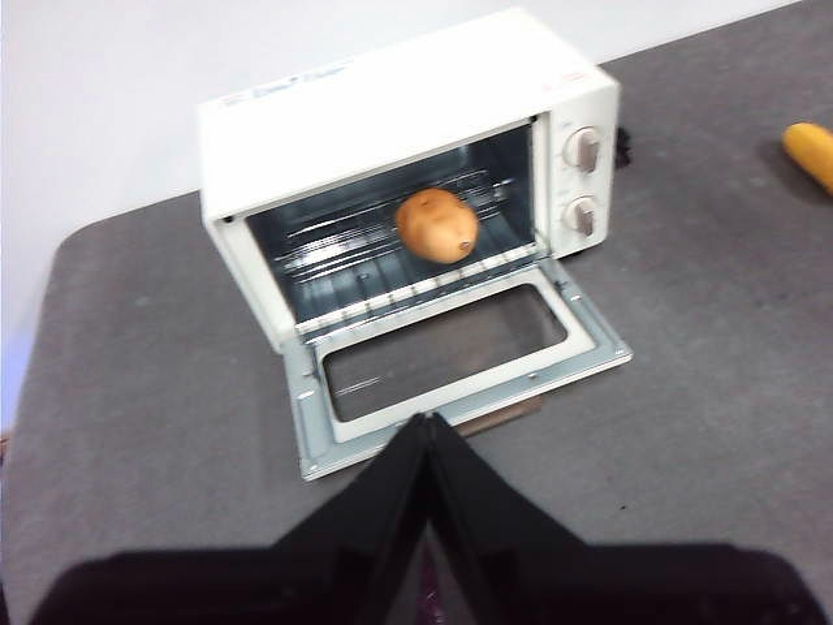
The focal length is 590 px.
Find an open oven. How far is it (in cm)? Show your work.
Position in the image: (389, 104)
Edge pixels: (245, 296), (613, 173)
Apparent size = √((613 - 245)² + (296 - 173)²) = 388 px
Real size ≈ 36.1 cm
Distance = focal length · real size / apparent size = 590 · 36.1 / 388 = 54.9 cm
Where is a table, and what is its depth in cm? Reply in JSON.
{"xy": [143, 391], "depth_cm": 63.3}
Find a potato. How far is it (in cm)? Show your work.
Position in the image: (437, 225)
Edge pixels: (405, 201), (470, 253)
Apparent size = √((470 - 405)² + (253 - 201)²) = 83 px
Real size ≈ 7.8 cm
Distance = focal length · real size / apparent size = 590 · 7.8 / 83 = 55.4 cm
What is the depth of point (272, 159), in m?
0.51
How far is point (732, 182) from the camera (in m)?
0.70
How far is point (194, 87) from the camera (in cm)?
79.8
